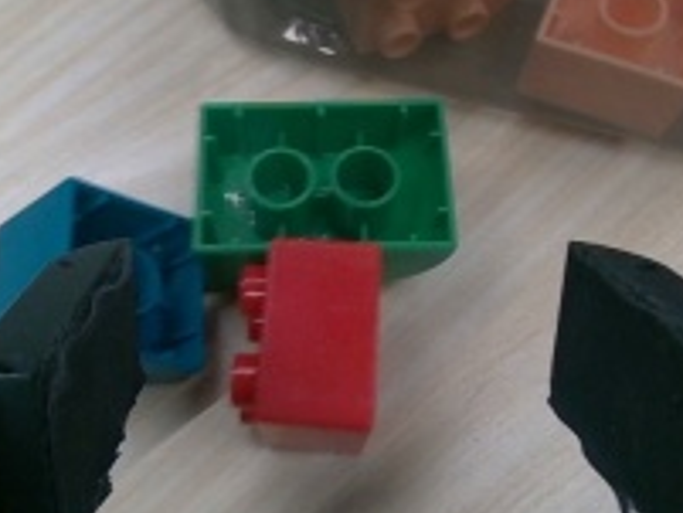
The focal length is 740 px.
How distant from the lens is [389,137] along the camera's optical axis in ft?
0.494

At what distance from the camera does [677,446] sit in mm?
78

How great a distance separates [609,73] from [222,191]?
0.081 meters

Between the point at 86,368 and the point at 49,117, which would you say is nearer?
the point at 86,368

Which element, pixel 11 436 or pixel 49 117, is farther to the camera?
pixel 49 117

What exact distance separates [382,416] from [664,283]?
7.1 centimetres

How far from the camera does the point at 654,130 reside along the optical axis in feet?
0.538

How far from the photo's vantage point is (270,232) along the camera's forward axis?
142 millimetres

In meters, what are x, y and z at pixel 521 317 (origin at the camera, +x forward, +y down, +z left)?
(0.156, 0.013, -0.037)

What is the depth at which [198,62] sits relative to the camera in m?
0.178

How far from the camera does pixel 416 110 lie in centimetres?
14.7

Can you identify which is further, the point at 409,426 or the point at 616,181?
the point at 616,181

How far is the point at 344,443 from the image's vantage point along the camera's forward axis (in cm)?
12.9

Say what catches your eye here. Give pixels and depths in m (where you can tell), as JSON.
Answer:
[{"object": "green brick", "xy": [324, 171], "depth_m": 0.150}, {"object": "blue brick", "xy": [59, 236]}, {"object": "clear bin", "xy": [654, 147]}, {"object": "red brick", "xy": [307, 344], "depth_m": 0.121}]

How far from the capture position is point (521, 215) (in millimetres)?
165

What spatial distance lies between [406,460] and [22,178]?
106 millimetres

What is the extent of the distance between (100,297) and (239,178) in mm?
66

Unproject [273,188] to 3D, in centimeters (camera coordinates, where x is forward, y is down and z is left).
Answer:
(14.7, -1.4, 1.4)
